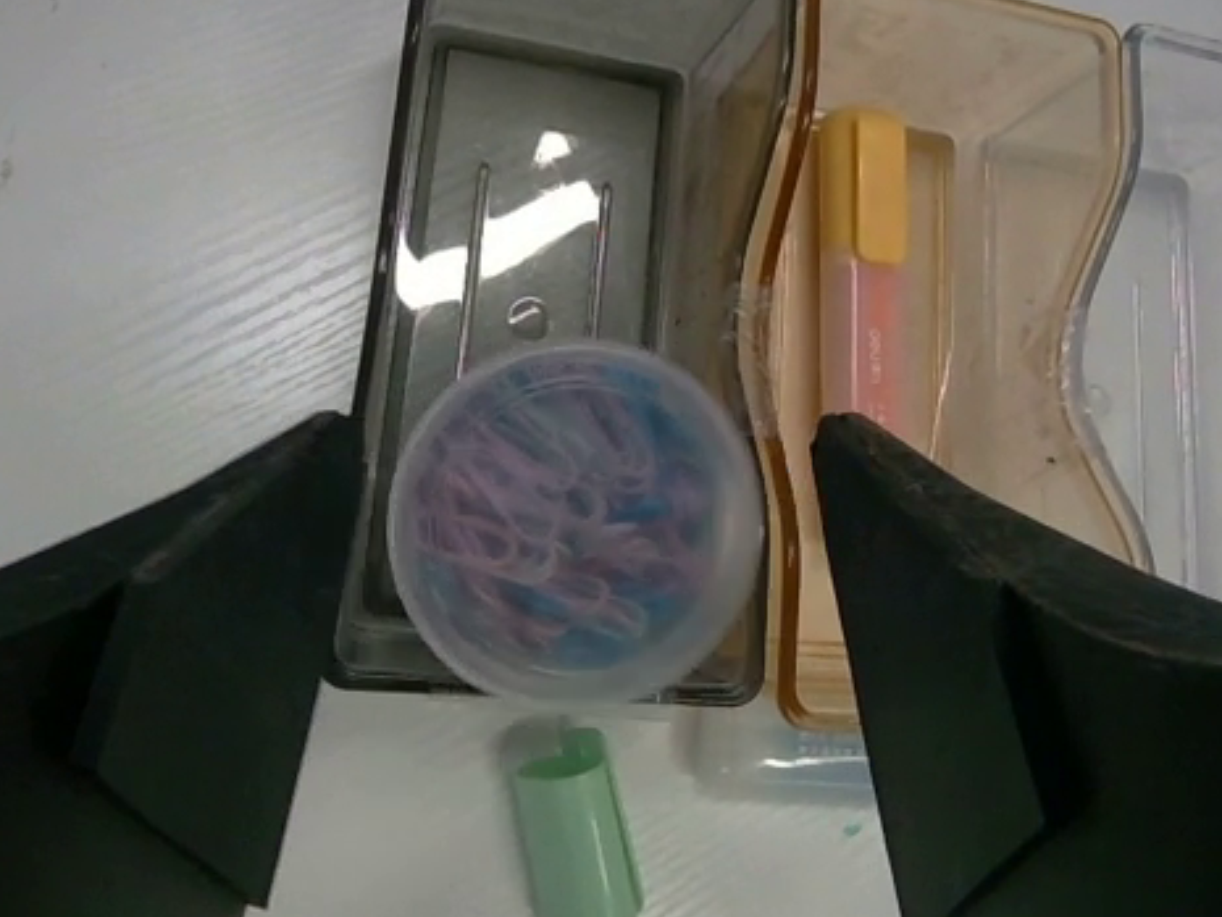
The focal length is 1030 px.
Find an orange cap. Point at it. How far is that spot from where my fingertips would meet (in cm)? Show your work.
Where the fingertips would meet: pixel (584, 432), depth ≈ 14.9 cm
Orange cap: pixel (860, 161), depth ≈ 26.1 cm
Forward = object depth − fingertip depth = 26.1 − 14.9 = 11.2 cm
Right of the fingertips ≈ 6.6 cm
Down from the fingertips ≈ -5.6 cm
Straight-line distance = √(forward² + right² + down²) = √(11.2² + 6.6² + (-5.6)²) = 14.2 cm
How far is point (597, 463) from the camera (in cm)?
19.2
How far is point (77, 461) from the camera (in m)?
0.221
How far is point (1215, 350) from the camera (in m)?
0.308
